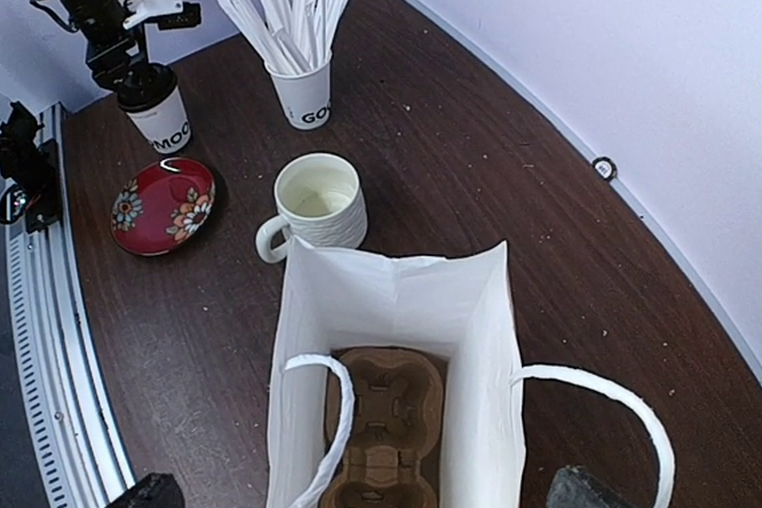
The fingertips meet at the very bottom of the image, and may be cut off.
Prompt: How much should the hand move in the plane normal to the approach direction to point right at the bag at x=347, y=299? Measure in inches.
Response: 0.4 in left and 1.9 in down

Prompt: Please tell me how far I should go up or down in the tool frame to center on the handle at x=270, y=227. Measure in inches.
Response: 2.6 in down

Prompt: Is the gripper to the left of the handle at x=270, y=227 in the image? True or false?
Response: false

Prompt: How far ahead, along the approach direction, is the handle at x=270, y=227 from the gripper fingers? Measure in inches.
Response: about 14.9 in

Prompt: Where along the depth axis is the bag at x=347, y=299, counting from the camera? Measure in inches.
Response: about 11.2 in

